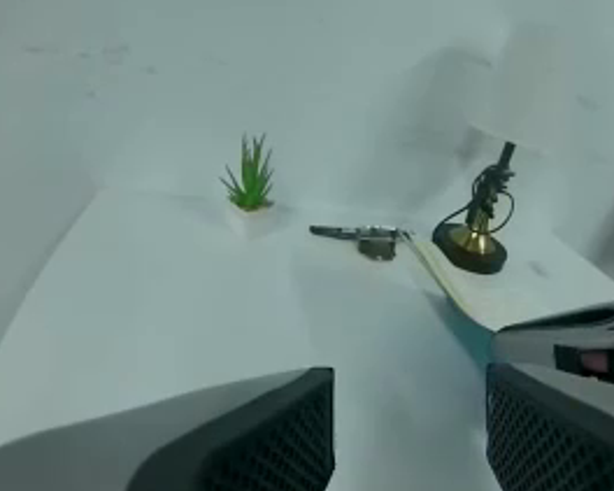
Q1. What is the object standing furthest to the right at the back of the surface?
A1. It is a table lamp with a pale shade and a dark and gold-coloured base.

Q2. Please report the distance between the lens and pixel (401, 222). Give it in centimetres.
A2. 60.7 centimeters

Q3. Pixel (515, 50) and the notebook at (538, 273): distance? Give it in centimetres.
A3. 38.7 centimeters

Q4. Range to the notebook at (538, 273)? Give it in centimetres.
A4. 53.0 centimeters

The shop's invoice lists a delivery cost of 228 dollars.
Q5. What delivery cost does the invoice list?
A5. 228 dollars

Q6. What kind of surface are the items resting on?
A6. They are resting on a plain white surface.

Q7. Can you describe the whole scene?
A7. A white surface stands against a pale wall, with a few items spread across it. Toward the back are a small green potted plant and a dark, slim object beside a small brownish item, and on the right is a lamp with a dark and brass-coloured base next to something flat with a teal side. Dark, textured gripper fingers reach in from the bottom of the view.

